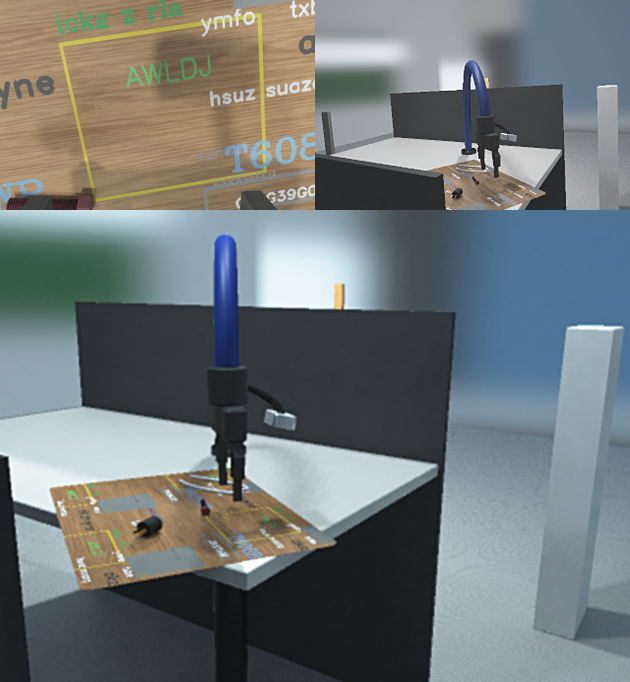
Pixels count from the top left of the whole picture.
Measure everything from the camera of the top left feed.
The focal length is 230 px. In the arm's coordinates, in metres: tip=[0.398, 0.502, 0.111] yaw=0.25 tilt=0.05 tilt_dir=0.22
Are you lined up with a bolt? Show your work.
Bolt: pixel (58, 204)
Spot straight below the gripper: (142, 155)
Offset right in the picture: about -0.065 m
Offset up in the picture: about -0.031 m
Picture right, in the arm's axes = (cos(yaw), sin(yaw)) = (cos(0.25), sin(0.25)) = (0.969, 0.247)
Picture up, in the arm's axes = (-sin(yaw), cos(yaw)) = (-0.247, 0.969)
Move = offset right * picture right + offset up * picture up = -0.065 * (0.969, 0.247) + (-0.031) * (-0.247, 0.969) = (-0.055, -0.046) m
Goal = tip + move = (0.398, 0.502) + (-0.055, -0.046) = (0.343, 0.456) m
Length of the move = sqrt((-0.055)^2 + (-0.046)^2) = 0.072 m
Lined up (within 0.02 m)? 0.072 >= 0.02, so no
